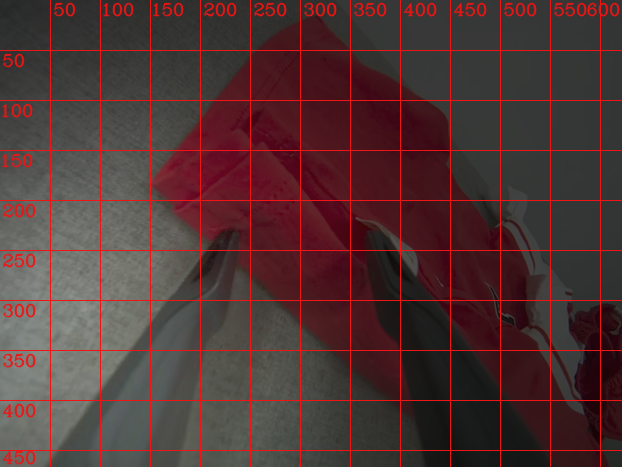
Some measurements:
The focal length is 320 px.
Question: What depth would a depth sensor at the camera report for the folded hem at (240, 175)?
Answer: 9.5 cm

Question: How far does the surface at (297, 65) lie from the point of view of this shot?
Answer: 15.8 cm

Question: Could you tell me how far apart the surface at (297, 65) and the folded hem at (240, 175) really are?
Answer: 9.4 cm

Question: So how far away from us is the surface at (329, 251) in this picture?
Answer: 11.3 cm

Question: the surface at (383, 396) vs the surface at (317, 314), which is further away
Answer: the surface at (383, 396)

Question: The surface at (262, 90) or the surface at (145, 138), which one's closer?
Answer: the surface at (145, 138)

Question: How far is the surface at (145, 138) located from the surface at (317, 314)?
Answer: 8.9 cm

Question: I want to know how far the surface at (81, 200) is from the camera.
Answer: 8.5 cm

